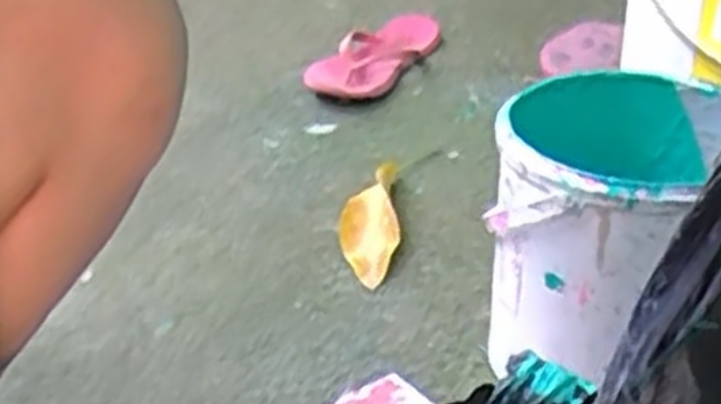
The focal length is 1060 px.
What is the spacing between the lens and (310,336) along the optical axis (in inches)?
31.73

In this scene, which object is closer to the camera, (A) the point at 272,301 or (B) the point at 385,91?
(A) the point at 272,301

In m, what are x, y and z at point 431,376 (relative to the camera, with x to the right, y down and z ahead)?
(0.052, 0.128, 0.780)

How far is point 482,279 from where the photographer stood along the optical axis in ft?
2.896

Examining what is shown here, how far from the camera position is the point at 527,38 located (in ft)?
4.322

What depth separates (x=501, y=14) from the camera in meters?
1.366

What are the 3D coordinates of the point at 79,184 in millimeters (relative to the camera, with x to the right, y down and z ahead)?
(-103, -6, 385)

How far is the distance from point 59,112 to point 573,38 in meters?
1.013

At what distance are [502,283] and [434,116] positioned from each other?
0.449 metres

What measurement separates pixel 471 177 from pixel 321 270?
208 millimetres

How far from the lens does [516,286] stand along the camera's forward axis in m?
0.719

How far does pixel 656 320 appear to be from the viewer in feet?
1.384

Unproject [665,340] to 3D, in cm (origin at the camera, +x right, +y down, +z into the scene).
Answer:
(12.1, 5.5, 42.1)

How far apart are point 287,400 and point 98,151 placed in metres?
0.407

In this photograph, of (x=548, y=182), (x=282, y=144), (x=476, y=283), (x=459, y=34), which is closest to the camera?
(x=548, y=182)

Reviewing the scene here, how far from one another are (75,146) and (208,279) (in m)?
0.520

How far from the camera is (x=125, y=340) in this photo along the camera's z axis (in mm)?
818

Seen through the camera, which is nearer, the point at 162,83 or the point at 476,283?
the point at 162,83

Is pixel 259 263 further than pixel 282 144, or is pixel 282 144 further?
pixel 282 144

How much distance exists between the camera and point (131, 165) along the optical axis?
408 mm

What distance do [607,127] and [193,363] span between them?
0.370 m

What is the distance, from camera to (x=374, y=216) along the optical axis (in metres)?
0.926

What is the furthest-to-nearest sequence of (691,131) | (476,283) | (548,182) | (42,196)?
(476,283) → (691,131) → (548,182) → (42,196)
